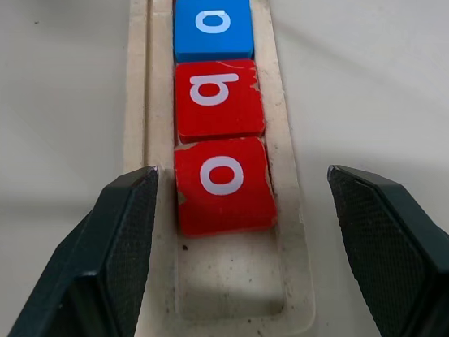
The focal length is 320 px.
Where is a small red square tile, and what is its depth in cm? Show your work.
Pixel: (225, 195)
Edge pixels: (177, 191), (270, 181)
Size in pixels = √((270 - 177)² + (191 - 181)²) = 94 px
Physical size ≈ 3.0 cm
Distance = focal length × physical size / size in pixels = 320 × 3.0 / 94 = 10.2 cm
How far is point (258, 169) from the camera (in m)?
0.11
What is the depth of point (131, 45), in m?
0.14
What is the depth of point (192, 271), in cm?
10.1
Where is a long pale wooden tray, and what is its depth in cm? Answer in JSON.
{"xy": [277, 308], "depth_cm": 9.7}
